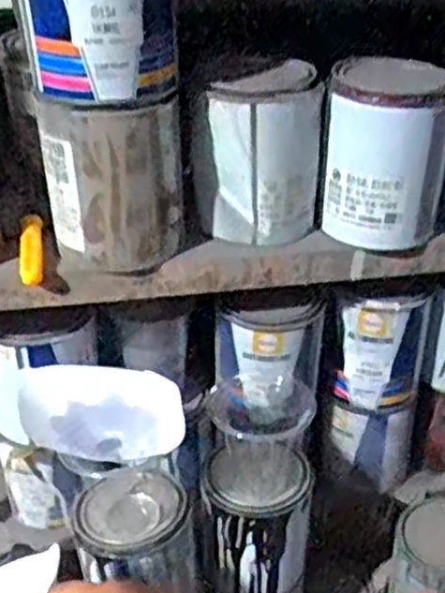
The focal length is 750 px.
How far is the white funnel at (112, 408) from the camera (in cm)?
60.8
